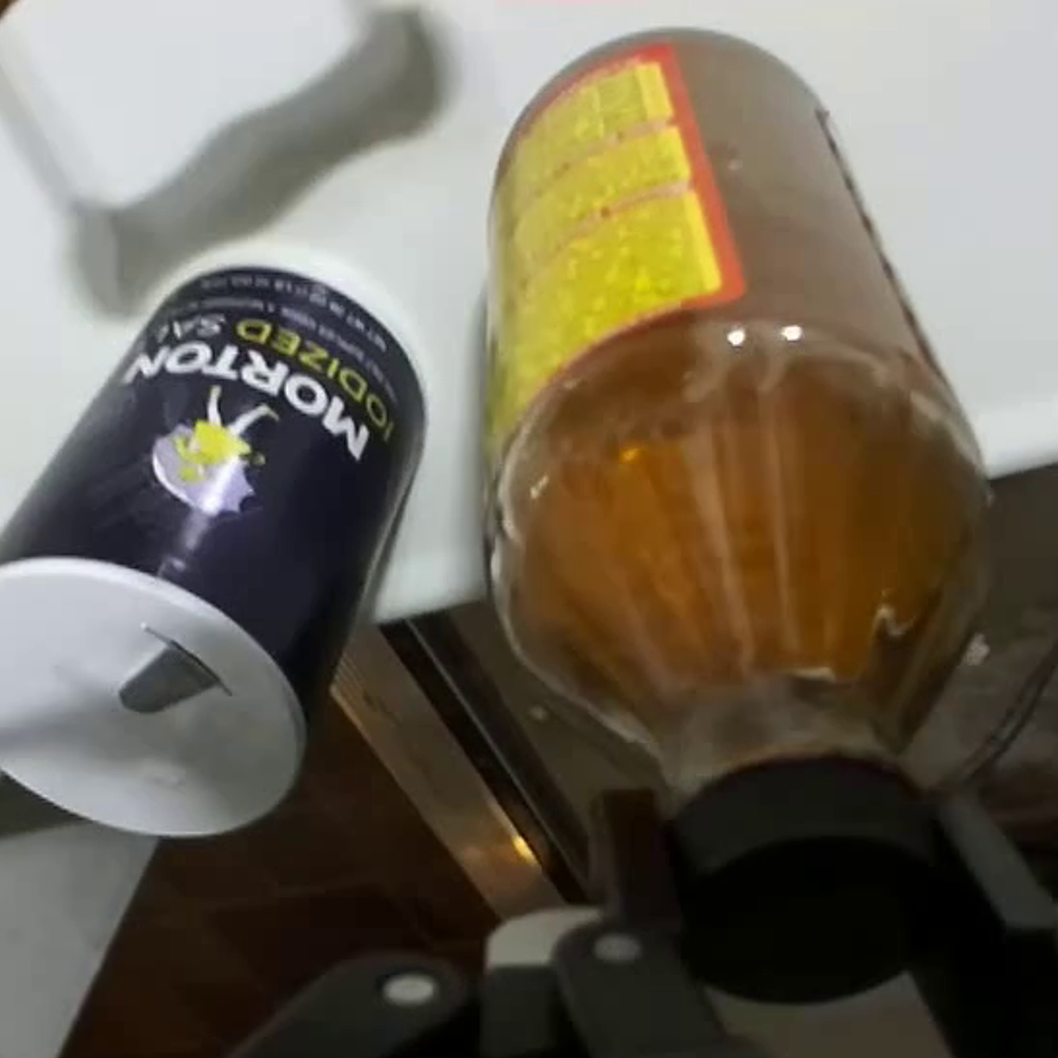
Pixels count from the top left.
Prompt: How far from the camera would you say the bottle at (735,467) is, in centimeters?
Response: About 16.7 cm from the camera.

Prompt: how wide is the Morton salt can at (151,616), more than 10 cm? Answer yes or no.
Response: no

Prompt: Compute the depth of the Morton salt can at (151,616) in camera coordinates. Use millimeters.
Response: About 297 mm from the camera.

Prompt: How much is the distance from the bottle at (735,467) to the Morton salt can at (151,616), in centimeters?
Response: I get 16.7 cm.

